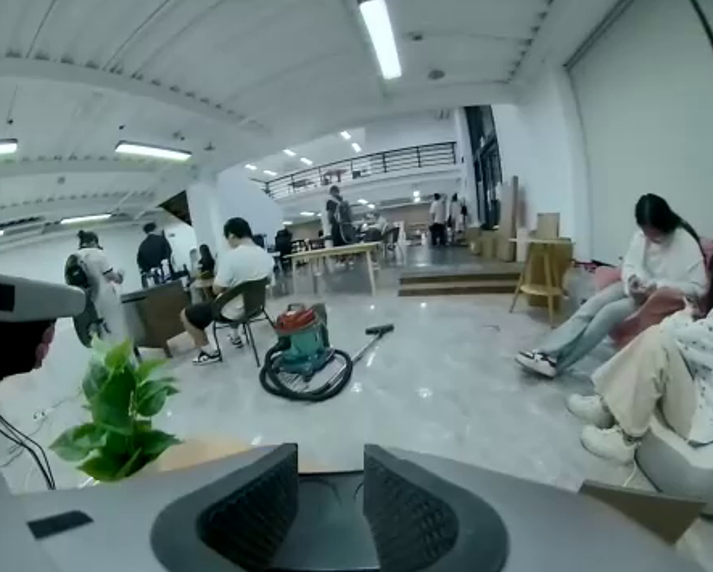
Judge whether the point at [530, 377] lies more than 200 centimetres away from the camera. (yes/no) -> No.
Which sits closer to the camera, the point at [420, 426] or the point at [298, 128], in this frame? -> The point at [420, 426].
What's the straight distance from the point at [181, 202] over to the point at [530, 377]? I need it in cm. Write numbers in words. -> Six hundred eighty-two centimetres.
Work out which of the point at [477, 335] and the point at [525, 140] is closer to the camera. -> The point at [477, 335].
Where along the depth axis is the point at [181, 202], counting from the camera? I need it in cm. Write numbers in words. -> Four hundred ninety-one centimetres.
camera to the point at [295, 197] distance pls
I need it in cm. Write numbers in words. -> Six hundred thirty-seven centimetres.
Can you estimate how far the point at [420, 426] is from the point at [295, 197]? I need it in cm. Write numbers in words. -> Six hundred forty-seven centimetres.
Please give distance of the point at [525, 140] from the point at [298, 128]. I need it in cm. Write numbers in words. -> Three hundred thirty-seven centimetres.
